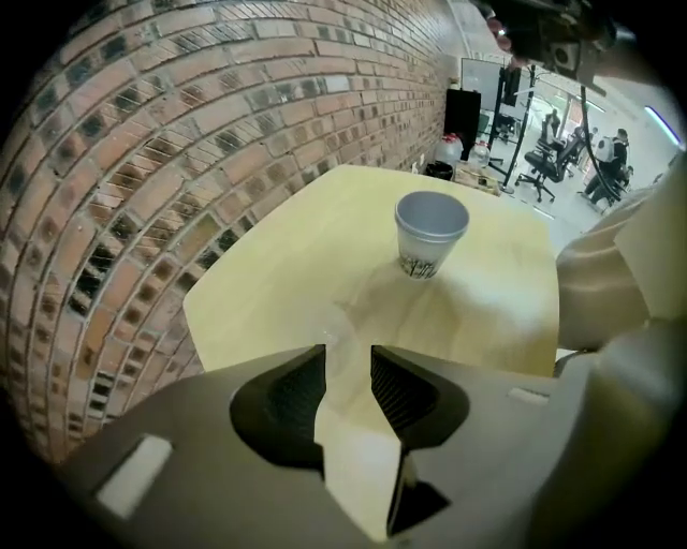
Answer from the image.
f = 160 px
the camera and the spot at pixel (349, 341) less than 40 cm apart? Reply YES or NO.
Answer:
YES.
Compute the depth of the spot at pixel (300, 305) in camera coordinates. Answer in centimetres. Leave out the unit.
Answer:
22.2
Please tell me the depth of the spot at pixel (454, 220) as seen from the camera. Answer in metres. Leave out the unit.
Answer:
0.154
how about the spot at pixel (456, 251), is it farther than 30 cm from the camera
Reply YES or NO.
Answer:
NO.
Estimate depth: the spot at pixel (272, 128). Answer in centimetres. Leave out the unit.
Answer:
28.7
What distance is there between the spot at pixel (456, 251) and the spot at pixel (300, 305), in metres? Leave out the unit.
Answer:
0.250
